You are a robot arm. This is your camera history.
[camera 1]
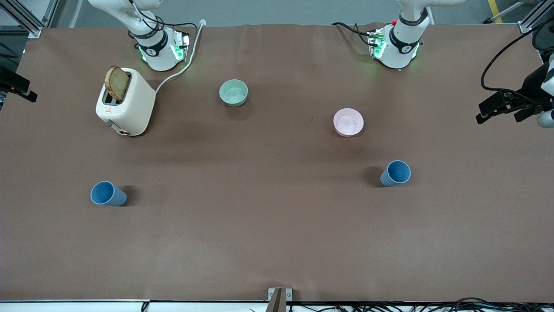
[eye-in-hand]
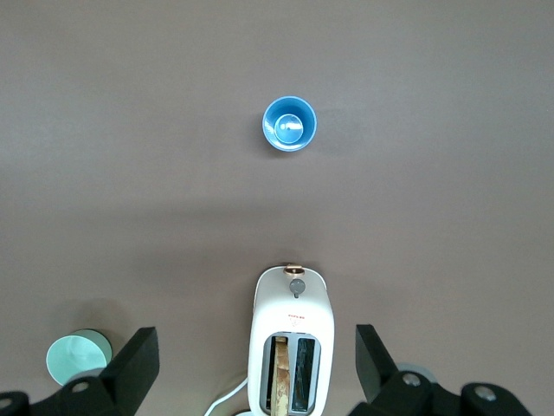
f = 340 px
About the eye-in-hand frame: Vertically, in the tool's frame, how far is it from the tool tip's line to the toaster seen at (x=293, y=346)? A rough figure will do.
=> down by 19 cm
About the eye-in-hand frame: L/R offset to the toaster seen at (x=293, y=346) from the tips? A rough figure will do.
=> right by 4 cm
